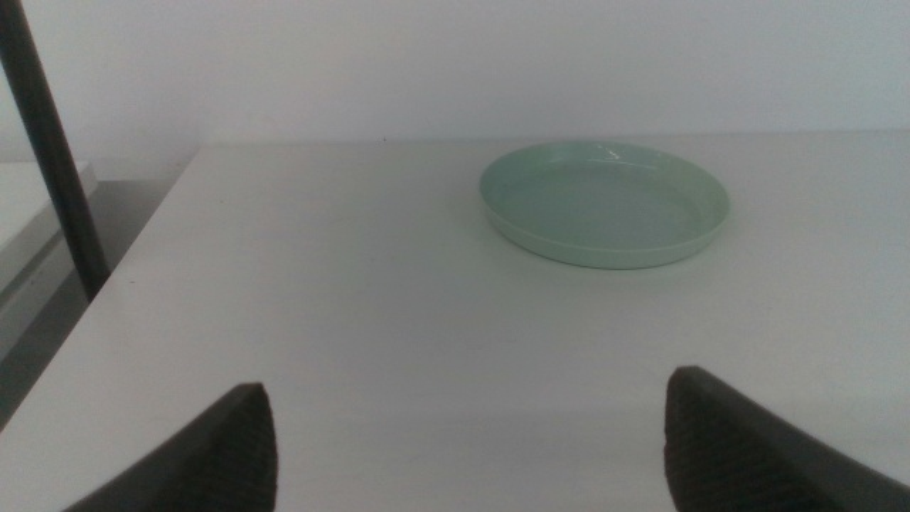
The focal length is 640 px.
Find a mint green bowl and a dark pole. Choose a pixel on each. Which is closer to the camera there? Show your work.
Mint green bowl: pixel (605, 205), depth ~ 50.7 cm
Dark pole: pixel (23, 70), depth ~ 35.6 cm
Compare the depths: 35.6 < 50.7
Closer to the camera: dark pole
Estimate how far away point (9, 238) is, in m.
0.471
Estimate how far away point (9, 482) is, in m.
0.290
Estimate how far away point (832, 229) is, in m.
0.476
